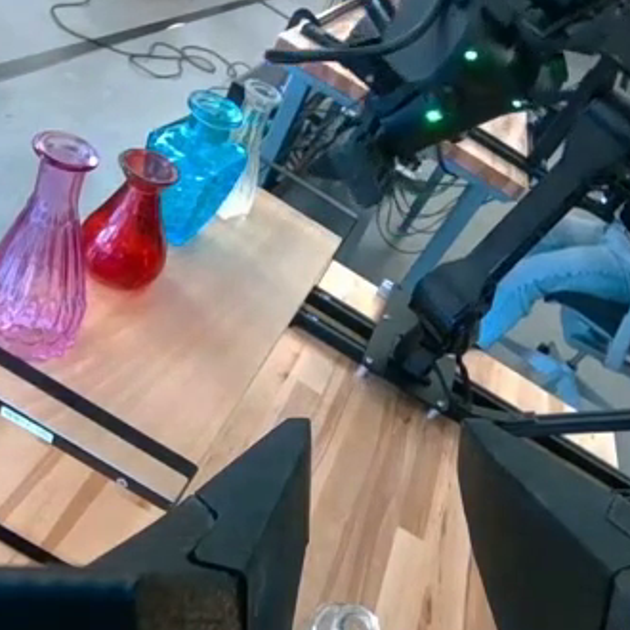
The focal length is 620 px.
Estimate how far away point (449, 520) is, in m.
0.692
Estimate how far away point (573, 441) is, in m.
0.879
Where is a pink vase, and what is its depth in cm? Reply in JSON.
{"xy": [31, 304], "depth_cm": 39.0}
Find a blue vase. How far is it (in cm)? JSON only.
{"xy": [191, 142], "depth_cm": 50.5}
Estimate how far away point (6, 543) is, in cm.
46.3
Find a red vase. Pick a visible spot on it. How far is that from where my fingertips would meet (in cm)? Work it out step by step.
Where the fingertips would meet: at (395, 447), depth ≈ 11.0 cm
Red vase: at (125, 228), depth ≈ 46.7 cm
Forward = object depth - fingertip depth = 46.7 - 11.0 = 35.7 cm
Right of the fingertips ≈ -17.1 cm
Down from the fingertips ≈ -10.3 cm
Distance = √(forward² + right² + down²) = √(35.7² + (-17.1)² + (-10.3)²) = 40.9 cm
